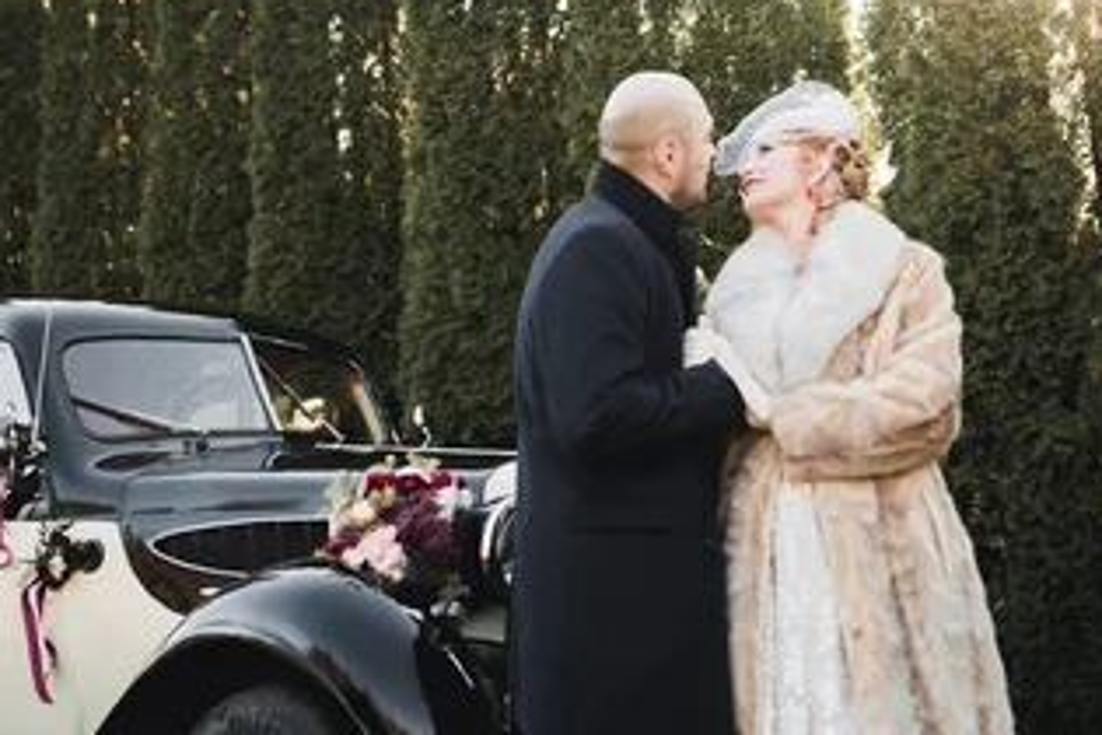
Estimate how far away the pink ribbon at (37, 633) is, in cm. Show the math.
Edge pixels: (31, 576), (47, 704)
Physical size ≈ 37.0 cm
Size in pixels = √((47 - 31)² + (704 - 576)²) = 129 px
Focal length ≈ 1190 px
Distance = focal length × physical size / size in pixels = 1190 × 37.0 / 129 = 341.3 cm
